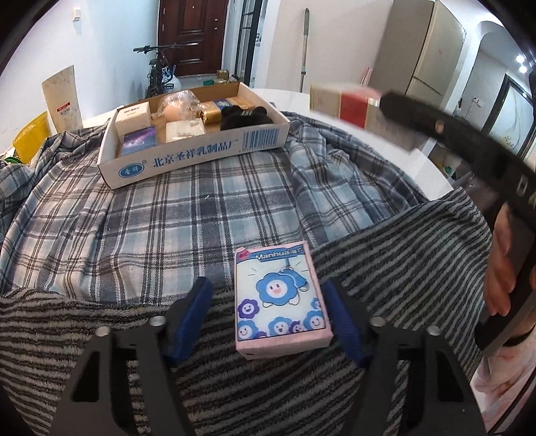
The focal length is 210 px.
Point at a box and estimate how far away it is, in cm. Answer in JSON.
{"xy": [280, 308], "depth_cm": 10.2}
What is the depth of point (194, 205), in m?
0.197
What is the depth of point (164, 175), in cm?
21.8
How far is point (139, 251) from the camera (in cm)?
15.5
